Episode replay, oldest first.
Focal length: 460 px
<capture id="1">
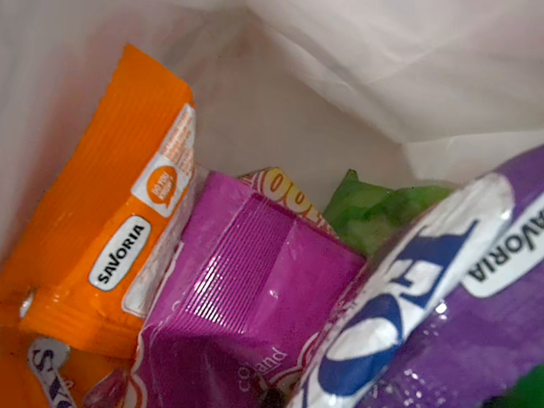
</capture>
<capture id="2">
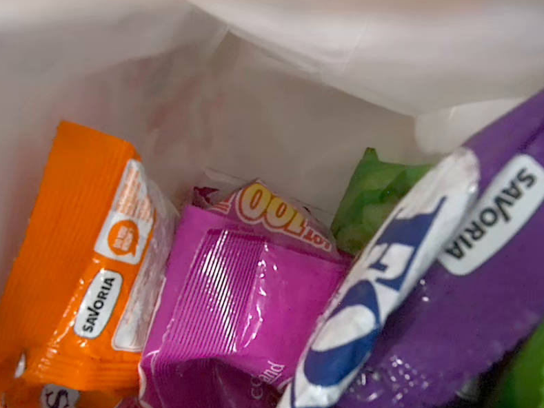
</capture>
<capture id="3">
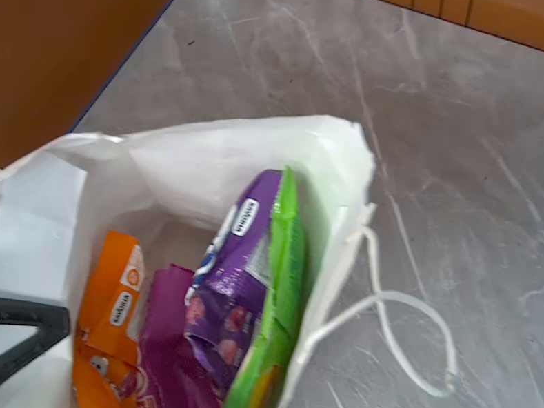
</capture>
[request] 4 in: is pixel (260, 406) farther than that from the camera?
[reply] Yes
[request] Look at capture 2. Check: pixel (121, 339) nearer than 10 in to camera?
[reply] Yes
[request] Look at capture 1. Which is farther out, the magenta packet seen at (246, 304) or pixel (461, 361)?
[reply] magenta packet seen at (246, 304)
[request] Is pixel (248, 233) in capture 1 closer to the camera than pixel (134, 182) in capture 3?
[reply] Yes
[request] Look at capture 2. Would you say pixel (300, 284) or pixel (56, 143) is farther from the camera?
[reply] pixel (300, 284)
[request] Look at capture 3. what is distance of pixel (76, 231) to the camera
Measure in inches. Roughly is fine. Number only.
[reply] 10
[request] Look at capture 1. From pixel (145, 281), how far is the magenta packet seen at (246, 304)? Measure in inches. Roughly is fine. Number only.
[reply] 1
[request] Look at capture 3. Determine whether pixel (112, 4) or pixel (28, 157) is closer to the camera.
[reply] pixel (28, 157)
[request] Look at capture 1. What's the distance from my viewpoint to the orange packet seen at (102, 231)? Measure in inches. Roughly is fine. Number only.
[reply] 4
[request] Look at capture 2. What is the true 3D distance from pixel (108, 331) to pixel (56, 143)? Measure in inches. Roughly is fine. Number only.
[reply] 2
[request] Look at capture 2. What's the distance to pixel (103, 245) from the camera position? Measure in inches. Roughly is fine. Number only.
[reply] 6
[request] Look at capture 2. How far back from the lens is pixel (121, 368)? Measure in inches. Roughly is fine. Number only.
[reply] 6
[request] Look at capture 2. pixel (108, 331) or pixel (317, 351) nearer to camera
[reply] pixel (317, 351)
